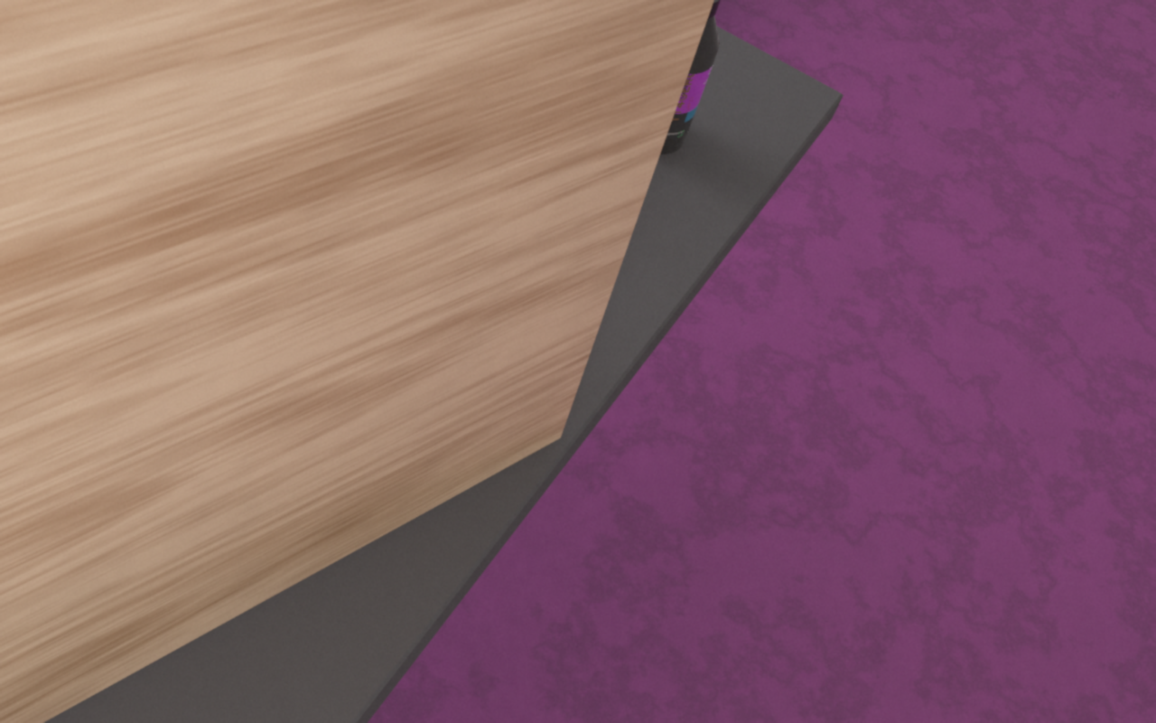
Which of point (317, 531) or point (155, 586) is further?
point (317, 531)

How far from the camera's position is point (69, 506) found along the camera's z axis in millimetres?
413

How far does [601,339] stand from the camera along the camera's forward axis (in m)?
0.730

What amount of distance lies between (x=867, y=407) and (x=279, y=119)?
1.342m

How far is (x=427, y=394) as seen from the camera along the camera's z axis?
52.7 centimetres

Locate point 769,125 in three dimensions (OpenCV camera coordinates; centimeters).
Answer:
(15.1, -18.5, 89.8)

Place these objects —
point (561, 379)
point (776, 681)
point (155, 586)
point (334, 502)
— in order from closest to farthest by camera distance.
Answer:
point (155, 586), point (334, 502), point (561, 379), point (776, 681)

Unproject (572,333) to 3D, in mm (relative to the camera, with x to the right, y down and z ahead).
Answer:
(-3, -14, 580)

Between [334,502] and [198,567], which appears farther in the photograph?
[334,502]

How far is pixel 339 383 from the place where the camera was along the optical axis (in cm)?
47.0

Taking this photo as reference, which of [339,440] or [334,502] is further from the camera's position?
[334,502]

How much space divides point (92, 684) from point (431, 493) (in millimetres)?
186

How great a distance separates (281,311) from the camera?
1.339ft

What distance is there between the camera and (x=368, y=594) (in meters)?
0.594

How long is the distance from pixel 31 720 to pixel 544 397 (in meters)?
0.287

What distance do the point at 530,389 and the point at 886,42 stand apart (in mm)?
1761

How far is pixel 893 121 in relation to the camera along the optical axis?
1991 mm

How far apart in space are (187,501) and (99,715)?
14.3 cm

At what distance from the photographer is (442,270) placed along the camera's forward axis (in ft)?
1.499

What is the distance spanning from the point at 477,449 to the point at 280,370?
0.190m

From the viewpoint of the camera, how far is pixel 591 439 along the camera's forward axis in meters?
1.452

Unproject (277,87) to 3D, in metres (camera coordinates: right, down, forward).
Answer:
(-0.086, -0.079, 0.328)

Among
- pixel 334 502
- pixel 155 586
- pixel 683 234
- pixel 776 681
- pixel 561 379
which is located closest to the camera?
pixel 155 586
